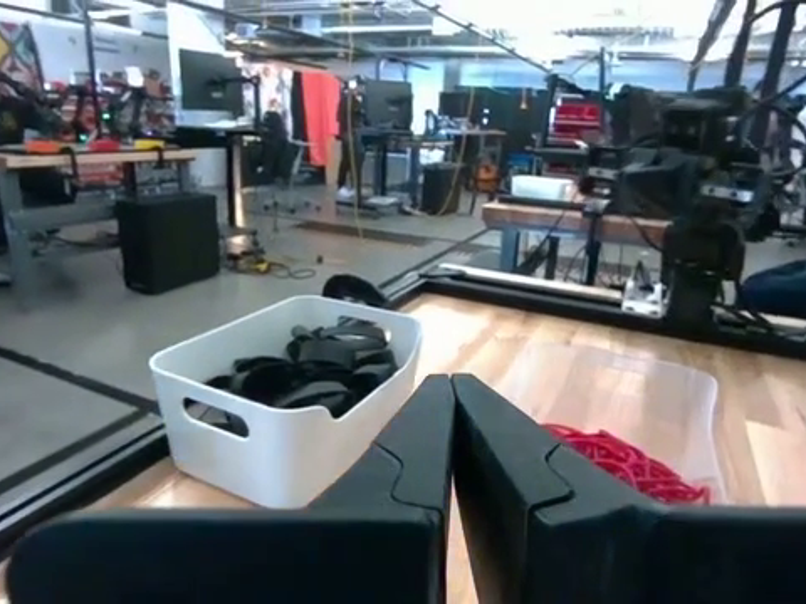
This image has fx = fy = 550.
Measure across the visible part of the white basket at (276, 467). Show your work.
Physical size ≈ 20.9 cm
Opposite edges: (171, 453), (416, 353)
Size in pixels = √((416 - 171)² + (453 - 353)²) = 265 px
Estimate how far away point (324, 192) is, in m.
5.489
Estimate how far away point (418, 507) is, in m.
0.057
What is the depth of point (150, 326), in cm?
302.8
